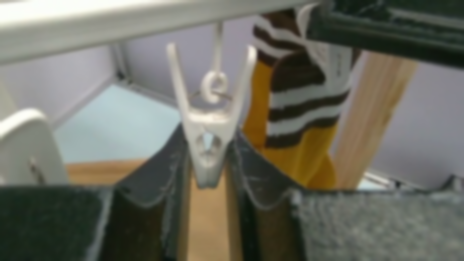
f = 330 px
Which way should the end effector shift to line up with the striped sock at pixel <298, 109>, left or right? Right.
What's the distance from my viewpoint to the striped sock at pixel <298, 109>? About 14.6 cm.
